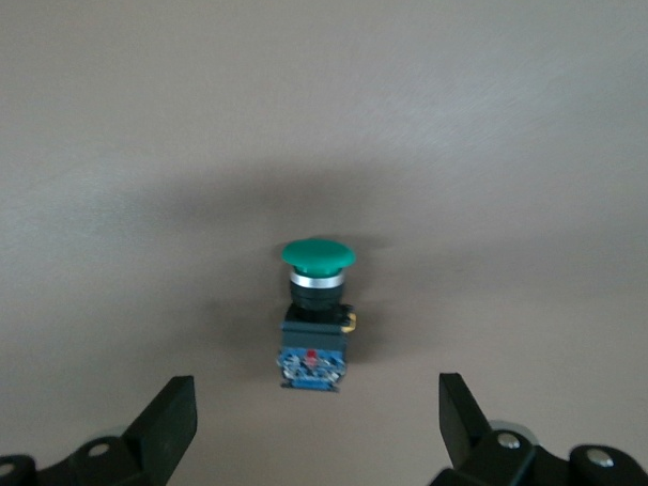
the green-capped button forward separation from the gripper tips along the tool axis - 0.06 m.
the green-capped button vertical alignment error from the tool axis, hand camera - 0.04 m up.
